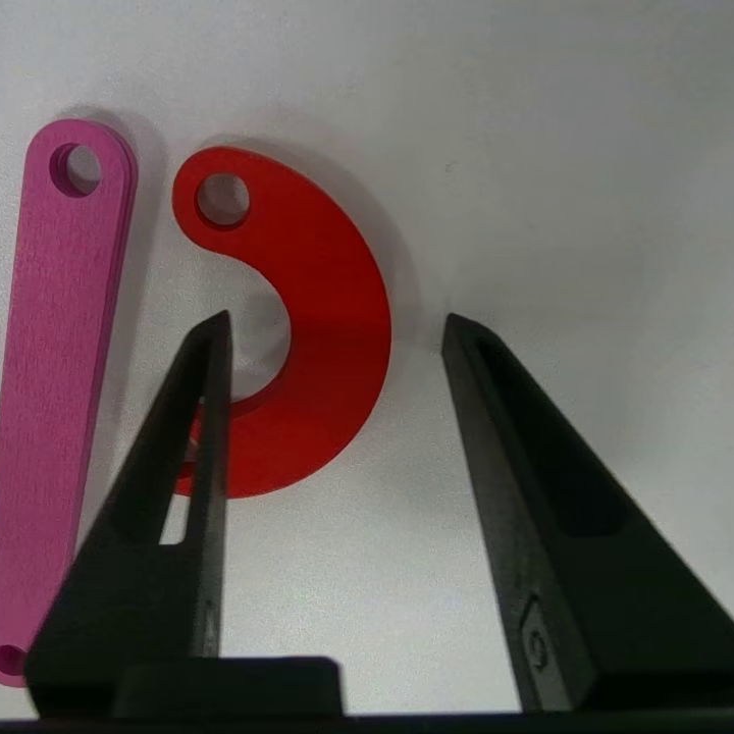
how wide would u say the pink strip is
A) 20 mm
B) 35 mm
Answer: A
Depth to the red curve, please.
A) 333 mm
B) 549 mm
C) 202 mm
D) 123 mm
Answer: D
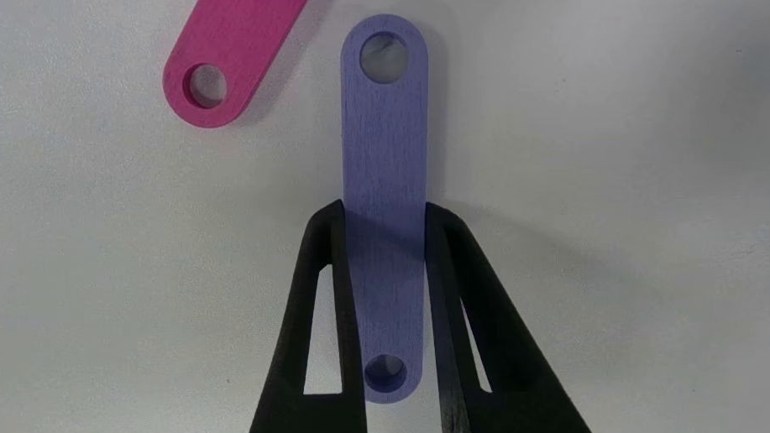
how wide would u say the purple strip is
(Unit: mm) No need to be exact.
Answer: 16 mm
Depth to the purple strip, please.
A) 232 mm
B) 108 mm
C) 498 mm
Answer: B
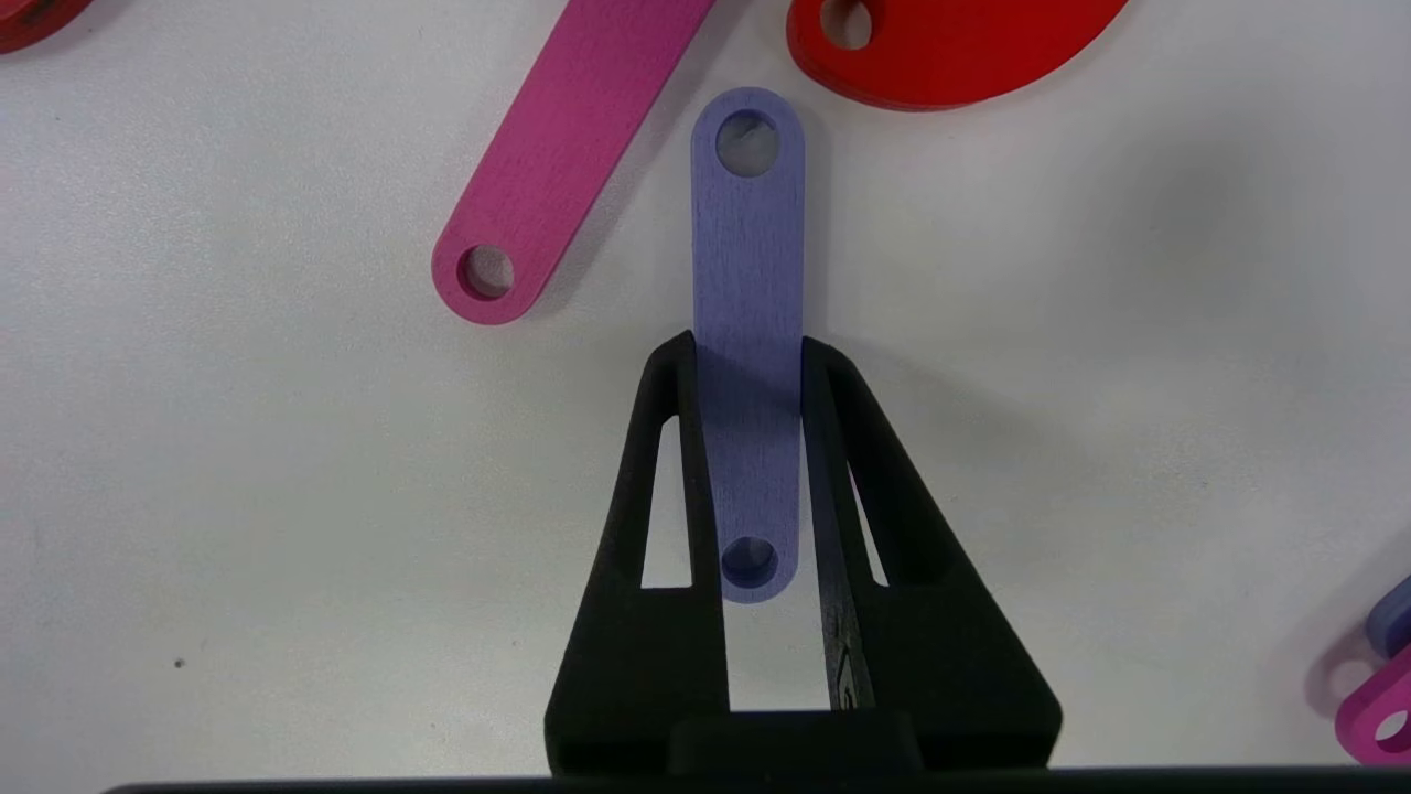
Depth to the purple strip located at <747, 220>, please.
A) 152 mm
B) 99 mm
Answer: B
